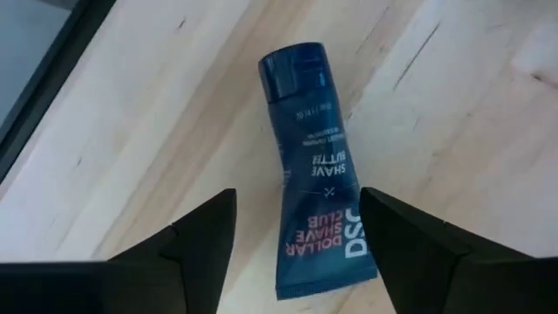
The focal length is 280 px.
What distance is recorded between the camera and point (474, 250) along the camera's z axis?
0.063 metres

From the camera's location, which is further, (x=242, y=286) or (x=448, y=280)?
(x=242, y=286)

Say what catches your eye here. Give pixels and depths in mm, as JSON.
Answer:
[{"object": "dark blue shave-butter tube", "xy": [316, 174], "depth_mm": 109}, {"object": "wooden table", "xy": [453, 96], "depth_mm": 126}]

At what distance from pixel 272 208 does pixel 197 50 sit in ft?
0.292

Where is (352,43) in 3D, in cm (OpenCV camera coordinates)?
(3.5, -5.3, 13.4)

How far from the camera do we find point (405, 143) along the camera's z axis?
0.128 metres

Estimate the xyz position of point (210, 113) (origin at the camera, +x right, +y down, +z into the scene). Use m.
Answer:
(-0.034, -0.021, 0.143)

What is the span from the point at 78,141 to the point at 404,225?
0.164 meters

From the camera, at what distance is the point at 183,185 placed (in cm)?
14.3

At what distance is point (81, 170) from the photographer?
0.152 m

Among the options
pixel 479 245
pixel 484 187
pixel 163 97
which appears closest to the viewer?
pixel 479 245

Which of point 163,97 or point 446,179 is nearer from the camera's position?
point 446,179

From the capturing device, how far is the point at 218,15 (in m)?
0.146

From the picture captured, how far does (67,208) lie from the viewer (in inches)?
5.96

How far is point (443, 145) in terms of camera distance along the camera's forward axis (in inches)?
4.93

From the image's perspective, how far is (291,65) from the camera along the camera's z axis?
108 millimetres

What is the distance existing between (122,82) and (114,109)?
0.59 inches

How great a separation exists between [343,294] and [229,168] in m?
0.078
